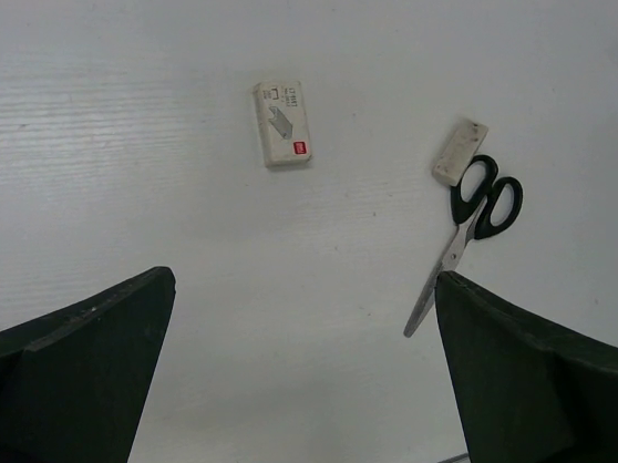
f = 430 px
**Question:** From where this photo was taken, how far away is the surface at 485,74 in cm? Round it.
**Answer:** roughly 36 cm

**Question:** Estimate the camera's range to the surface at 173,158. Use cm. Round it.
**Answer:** roughly 28 cm

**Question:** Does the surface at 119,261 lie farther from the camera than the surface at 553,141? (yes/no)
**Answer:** no

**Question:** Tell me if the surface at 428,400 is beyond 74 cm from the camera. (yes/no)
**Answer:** no

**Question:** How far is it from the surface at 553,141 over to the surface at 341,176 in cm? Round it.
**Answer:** roughly 21 cm

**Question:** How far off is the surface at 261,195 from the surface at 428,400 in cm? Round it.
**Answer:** roughly 20 cm

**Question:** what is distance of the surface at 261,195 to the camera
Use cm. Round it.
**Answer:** roughly 29 cm

